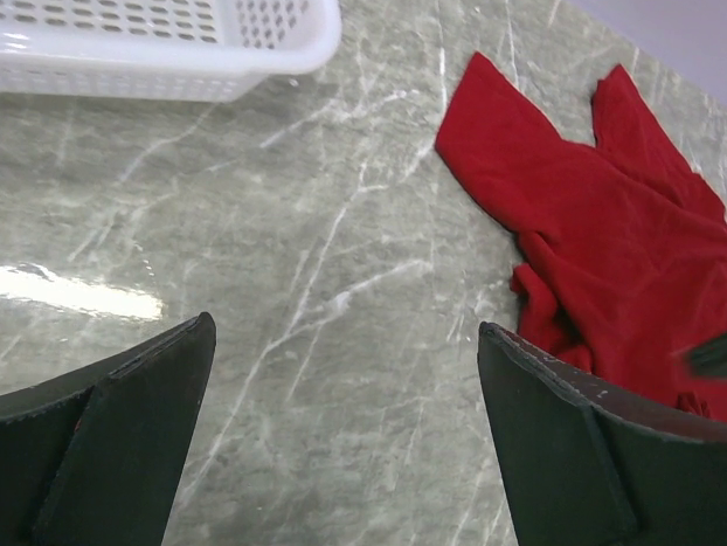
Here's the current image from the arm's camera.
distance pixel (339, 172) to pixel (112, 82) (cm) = 16.6
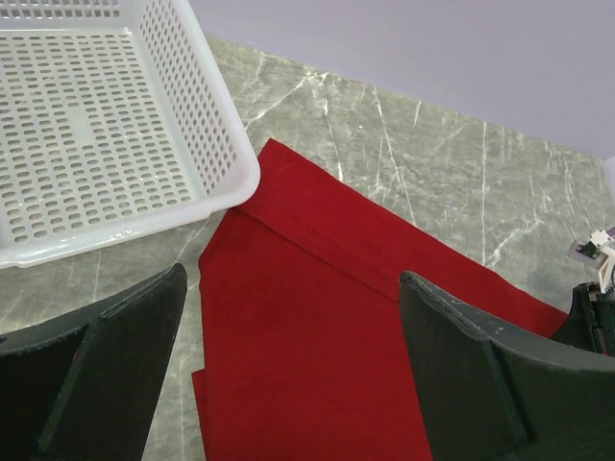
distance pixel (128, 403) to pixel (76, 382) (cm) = 2.7
